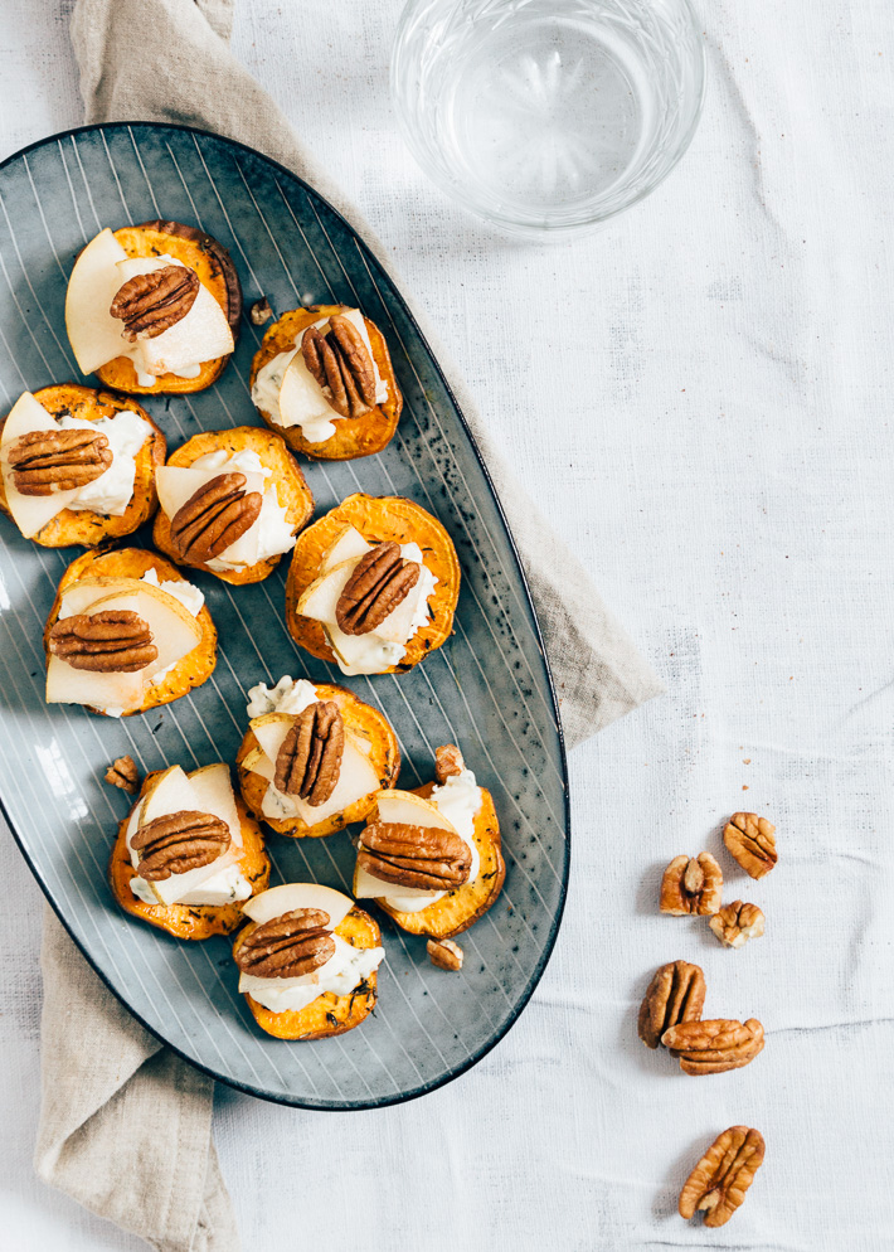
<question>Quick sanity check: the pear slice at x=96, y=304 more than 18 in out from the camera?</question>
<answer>No.</answer>
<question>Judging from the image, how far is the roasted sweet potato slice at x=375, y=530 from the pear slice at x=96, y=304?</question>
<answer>3.8 in.</answer>
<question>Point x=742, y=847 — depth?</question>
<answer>13.8 in.</answer>
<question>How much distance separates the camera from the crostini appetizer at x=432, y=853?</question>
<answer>12.2 in.</answer>
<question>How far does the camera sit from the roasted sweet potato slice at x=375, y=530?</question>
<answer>12.9 in.</answer>
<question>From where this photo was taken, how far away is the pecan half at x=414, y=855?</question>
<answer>12.2 in.</answer>
